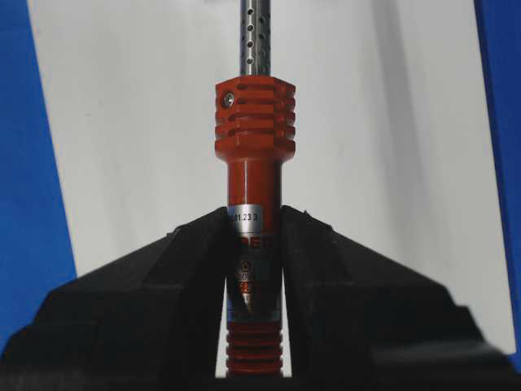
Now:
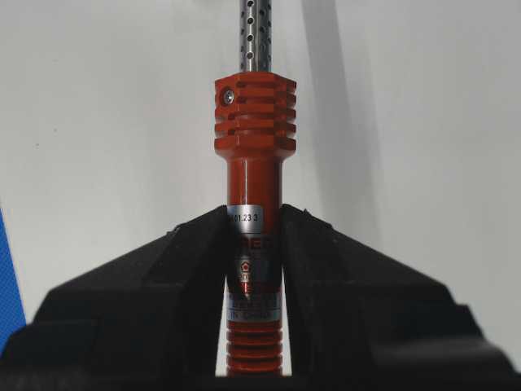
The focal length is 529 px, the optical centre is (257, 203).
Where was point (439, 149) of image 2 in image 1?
[402, 114]
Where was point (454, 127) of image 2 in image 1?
[414, 96]
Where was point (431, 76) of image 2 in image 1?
[392, 56]
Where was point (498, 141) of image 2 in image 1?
[450, 107]
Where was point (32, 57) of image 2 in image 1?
[84, 47]
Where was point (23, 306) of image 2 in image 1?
[71, 245]
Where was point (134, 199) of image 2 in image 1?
[161, 157]
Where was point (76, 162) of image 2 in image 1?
[116, 128]
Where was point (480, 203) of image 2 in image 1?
[439, 157]
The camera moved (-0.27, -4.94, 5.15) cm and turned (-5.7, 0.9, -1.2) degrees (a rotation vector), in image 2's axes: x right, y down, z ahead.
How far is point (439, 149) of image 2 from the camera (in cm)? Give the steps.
Same point in image 1: (402, 114)
Lens distortion: small
Without the rotation = (402, 114) rotated by (5.7, -0.9, 1.2) degrees = (399, 62)
Parallax in y = 62 - 149 = -87 px
Pixels from centre = 62 - 203 = -141 px
Depth = (focal length × move down - pixels from centre × move ahead) / parallax = (529 × (-4.94) - (-141) × 5.15) / (-87) = (-2613.26 - (-726.15)) / (-87) = -1887.11 / (-87) = 21.7 cm
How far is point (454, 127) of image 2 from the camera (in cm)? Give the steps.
Same point in image 1: (414, 96)
Lens distortion: small
Without the rotation = (414, 96) rotated by (5.7, -0.9, 1.2) degrees = (412, 44)
Parallax in y = 44 - 127 = -83 px
Pixels from centre = 44 - 203 = -159 px
Depth = (focal length × move down - pixels from centre × move ahead) / parallax = (529 × (-4.94) - (-159) × 5.15) / (-83) = (-2613.26 - (-818.85)) / (-83) = -1794.41 / (-83) = 21.6 cm
